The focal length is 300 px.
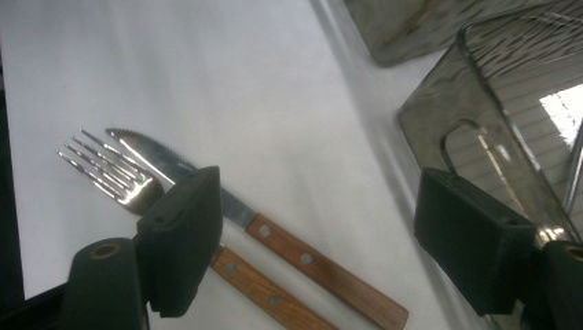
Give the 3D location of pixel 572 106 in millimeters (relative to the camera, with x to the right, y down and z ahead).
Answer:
(194, -41, 204)

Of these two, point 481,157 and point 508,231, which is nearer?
point 508,231

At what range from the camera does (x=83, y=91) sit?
19.2cm

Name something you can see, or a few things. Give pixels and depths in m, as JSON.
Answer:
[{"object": "serrated knife", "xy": [275, 230], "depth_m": 0.166}, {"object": "fork", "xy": [117, 176], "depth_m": 0.179}, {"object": "bin wall", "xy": [495, 138], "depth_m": 0.122}]

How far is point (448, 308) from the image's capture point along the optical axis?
0.168 m

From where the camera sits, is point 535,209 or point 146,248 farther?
point 535,209

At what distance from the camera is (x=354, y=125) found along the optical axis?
19.5cm

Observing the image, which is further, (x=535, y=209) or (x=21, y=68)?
(x=21, y=68)

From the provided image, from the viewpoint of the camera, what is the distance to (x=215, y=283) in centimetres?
16.6

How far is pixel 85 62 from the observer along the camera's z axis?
19.8 centimetres

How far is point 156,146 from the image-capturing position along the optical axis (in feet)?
0.604

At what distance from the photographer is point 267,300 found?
0.155m

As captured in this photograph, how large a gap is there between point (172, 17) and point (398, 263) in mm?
222

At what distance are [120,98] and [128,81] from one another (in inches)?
0.50

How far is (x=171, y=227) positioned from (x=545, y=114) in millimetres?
247

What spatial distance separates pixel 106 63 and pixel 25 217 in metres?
0.106

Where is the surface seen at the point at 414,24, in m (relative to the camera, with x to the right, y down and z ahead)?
(0.069, -0.079, 0.166)

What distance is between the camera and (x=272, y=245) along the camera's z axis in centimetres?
16.5
